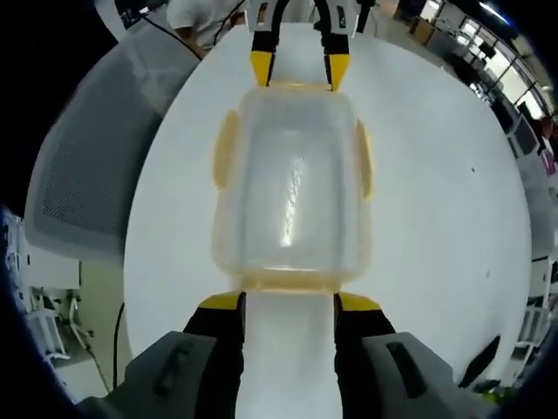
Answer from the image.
[request] Give the depth of the spot at pixel (355, 182) relative to the camera.
[reply] 203 mm.
[request] Estimate depth: the spot at pixel (327, 234).
[reply] 188 mm.
[request] If you stretched a string from the spot at pixel (389, 147) straight to the spot at pixel (247, 324), how long would it be?
[reply] 280 mm.
